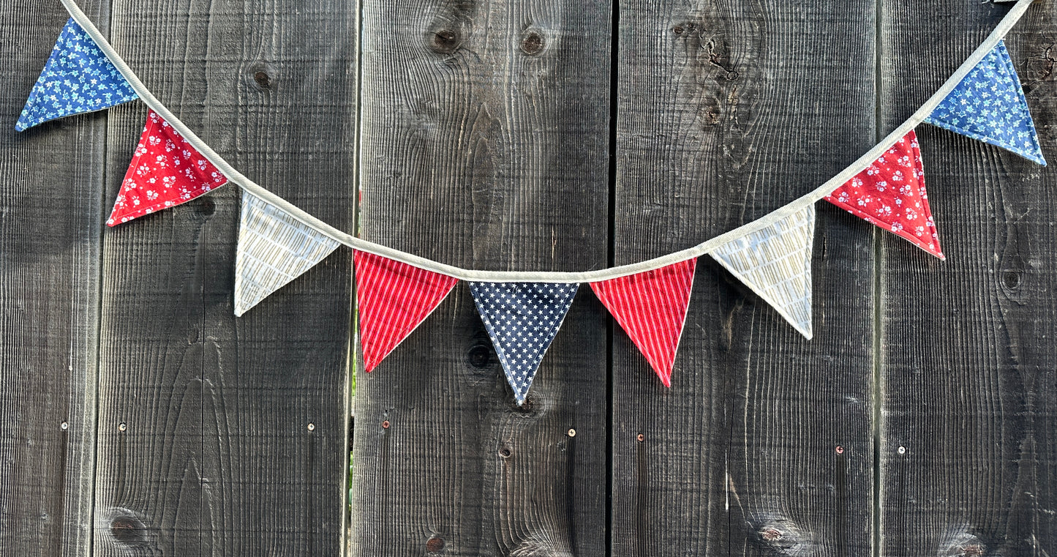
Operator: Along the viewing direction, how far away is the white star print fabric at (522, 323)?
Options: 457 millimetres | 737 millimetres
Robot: 737 millimetres
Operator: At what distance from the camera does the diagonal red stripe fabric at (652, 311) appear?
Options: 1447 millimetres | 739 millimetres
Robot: 739 millimetres
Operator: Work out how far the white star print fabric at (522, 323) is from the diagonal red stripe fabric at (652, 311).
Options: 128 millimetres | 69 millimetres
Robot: 128 millimetres
